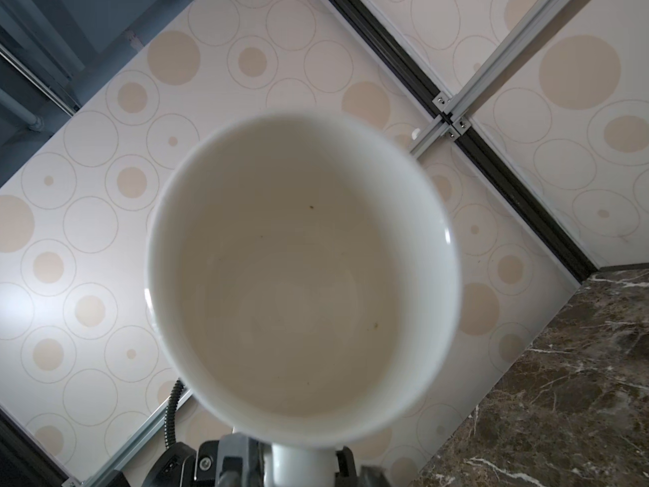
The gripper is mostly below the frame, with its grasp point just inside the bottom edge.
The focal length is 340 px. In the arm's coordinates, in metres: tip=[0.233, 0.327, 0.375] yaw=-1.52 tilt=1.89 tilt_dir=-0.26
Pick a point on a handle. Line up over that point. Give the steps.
Handle: at (298, 470)
Where the gripper would land: (298, 484)
Error right in the picture ≈ 0.004 m
Error up in the picture ≈ -0.004 m
Picture right, in the arm's axes = (cos(yaw), sin(yaw)) = (cos(-1.52), sin(-1.52)) = (0.051, -0.999)
Picture up, in the arm's axes = (-sin(yaw), cos(yaw)) = (0.999, 0.051)
Move = error right · picture right + error up · picture up = 0.004 · (0.051, -0.999) + (-0.004) · (0.999, 0.051) = (-0.004, -0.004) m
Goal = tip + move = (0.233, 0.327) + (-0.004, -0.004) = (0.229, 0.323) m
Length of the move = √((-0.004)² + (-0.004)²) = 0.006 m
Lined up before moving (within 0.02 m)? 0.006 < 0.02, so yes
